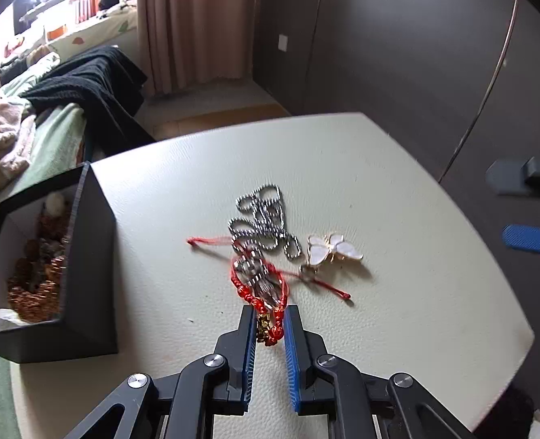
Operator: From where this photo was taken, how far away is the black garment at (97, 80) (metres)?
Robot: 0.507 metres
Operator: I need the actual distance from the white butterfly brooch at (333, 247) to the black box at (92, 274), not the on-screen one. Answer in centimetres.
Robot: 15.6 centimetres
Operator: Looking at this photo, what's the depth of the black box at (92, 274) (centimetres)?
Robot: 11.3 centimetres
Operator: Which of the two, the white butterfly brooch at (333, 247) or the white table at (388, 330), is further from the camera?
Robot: the white butterfly brooch
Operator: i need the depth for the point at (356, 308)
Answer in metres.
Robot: 0.145 metres
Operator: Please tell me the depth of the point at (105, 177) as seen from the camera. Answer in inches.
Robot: 8.2 inches
